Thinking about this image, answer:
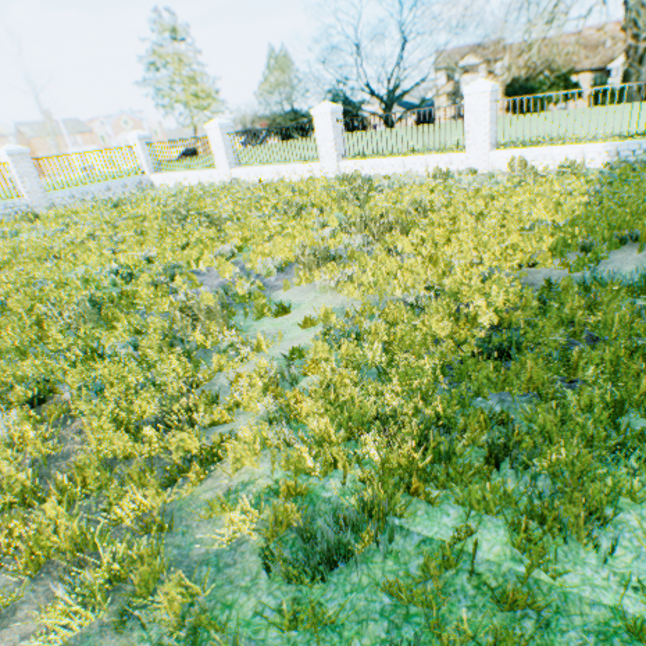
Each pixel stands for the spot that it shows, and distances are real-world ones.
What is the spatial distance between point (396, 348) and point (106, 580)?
2794 millimetres

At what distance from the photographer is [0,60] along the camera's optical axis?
50.4 meters

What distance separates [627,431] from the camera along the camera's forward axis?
2752 mm

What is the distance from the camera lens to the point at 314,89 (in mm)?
58557

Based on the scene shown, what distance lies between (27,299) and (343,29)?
59690mm

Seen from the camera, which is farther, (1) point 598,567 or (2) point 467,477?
(2) point 467,477

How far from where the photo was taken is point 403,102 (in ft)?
194

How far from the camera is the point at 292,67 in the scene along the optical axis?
2257 inches

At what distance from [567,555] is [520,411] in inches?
48.2

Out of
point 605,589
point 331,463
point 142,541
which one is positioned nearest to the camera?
point 605,589

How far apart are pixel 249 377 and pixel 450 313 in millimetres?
2177

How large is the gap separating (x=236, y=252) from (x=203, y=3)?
188 ft

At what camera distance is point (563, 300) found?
435 centimetres

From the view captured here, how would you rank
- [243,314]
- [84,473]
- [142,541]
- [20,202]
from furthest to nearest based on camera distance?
1. [20,202]
2. [243,314]
3. [84,473]
4. [142,541]

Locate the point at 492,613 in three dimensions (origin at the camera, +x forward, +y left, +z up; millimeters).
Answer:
(1873, -784, -1342)

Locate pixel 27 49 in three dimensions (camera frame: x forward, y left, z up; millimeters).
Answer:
(50945, 29362, 27244)

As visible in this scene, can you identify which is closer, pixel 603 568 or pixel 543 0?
pixel 603 568

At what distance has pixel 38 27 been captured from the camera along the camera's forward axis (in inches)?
1996

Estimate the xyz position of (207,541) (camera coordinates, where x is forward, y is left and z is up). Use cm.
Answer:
(259, 66, -129)

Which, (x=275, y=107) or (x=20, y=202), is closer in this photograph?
(x=20, y=202)

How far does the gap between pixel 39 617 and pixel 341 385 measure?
2.37 m

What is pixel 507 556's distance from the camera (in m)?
2.11

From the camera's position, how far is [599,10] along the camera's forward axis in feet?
164
